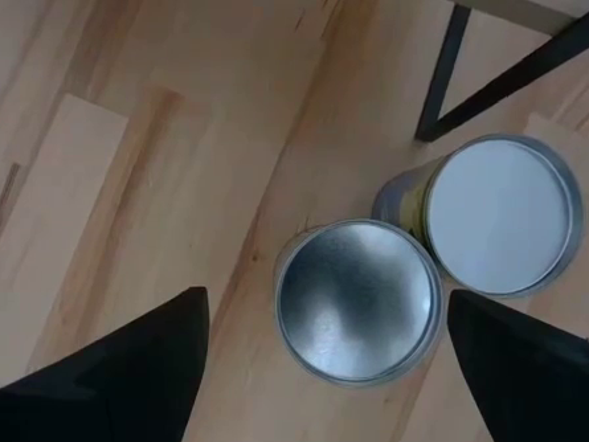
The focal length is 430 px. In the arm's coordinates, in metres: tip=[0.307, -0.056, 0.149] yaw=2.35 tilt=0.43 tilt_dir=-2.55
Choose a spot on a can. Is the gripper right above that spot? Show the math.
Can: at (504, 176)
Where the gripper would land: (310, 297)
Error right in the picture ~ 0.081 m
Error up in the picture ~ 0.049 m
Picture right, in the arm's axes = (cos(yaw), sin(yaw)) = (cos(2.35), sin(2.35)) = (-0.703, 0.711)
Picture up, in the arm's axes = (-sin(yaw), cos(yaw)) = (-0.711, -0.703)
Move = error right * picture right + error up * picture up = 0.081 * (-0.703, 0.711) + 0.049 * (-0.711, -0.703) = (-0.092, 0.023) m
Goal = tip + move = (0.307, -0.056) + (-0.092, 0.023) = (0.215, -0.033) m
Length of the move = sqrt((-0.092)**2 + 0.023**2) = 0.095 m
Lined up (within 0.02 m)? 0.095 >= 0.02, so no
